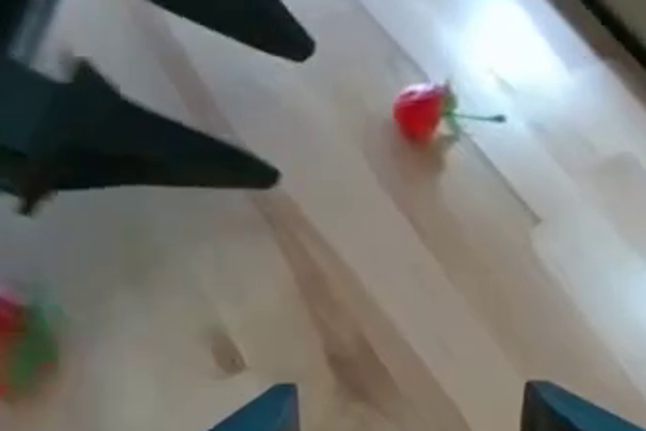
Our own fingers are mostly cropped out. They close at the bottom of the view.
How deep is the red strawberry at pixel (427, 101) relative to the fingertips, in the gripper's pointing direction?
In the gripper's forward direction, the gap from the tips to the red strawberry at pixel (427, 101) measures 19.3 cm.
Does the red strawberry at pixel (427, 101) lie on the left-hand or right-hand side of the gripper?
In the photo, the red strawberry at pixel (427, 101) is found to the right of the gripper.
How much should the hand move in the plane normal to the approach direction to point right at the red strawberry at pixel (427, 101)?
The alignment correction needed for the red strawberry at pixel (427, 101) in gripper coordinates is 1.8 cm right and 4.5 cm up.
